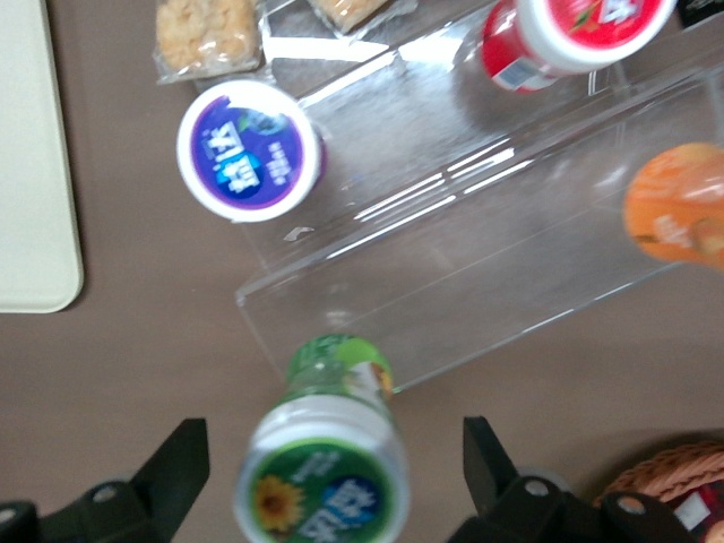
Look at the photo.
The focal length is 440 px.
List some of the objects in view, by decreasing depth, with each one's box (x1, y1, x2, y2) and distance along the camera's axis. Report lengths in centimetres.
- white tray: [0, 0, 83, 313], 35.4 cm
- brown wicker basket: [603, 441, 724, 502], 33.0 cm
- packaged snack: [154, 0, 261, 84], 26.8 cm
- clear plastic tray: [238, 1, 724, 387], 19.9 cm
- orange bottle: [623, 143, 724, 270], 16.4 cm

